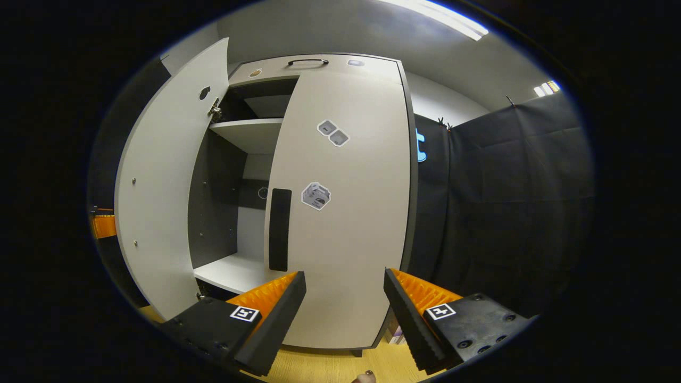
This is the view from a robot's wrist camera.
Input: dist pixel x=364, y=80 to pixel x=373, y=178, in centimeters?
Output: 27.3 centimeters.
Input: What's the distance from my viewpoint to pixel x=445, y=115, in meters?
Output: 1.300 meters.
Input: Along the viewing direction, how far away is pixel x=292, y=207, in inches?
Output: 10.3 inches.
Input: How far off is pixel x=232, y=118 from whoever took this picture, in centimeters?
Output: 40.4 centimeters.
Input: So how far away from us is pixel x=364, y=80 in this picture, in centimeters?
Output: 30.6 centimeters.
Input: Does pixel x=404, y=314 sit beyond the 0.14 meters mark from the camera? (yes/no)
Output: No.
